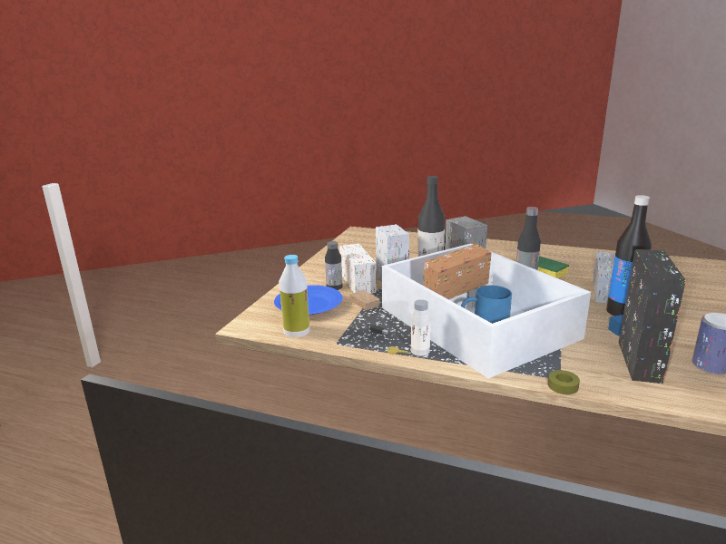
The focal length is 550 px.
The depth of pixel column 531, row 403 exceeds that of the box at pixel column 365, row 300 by 1.2 meters.
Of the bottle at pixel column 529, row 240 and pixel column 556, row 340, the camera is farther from the bottle at pixel column 529, row 240.
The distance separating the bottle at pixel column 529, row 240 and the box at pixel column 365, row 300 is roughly 0.5 meters.
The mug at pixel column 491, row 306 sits 1.3 meters from the camera.
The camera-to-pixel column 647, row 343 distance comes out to 1.1 meters.
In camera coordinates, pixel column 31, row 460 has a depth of 2.3 meters.
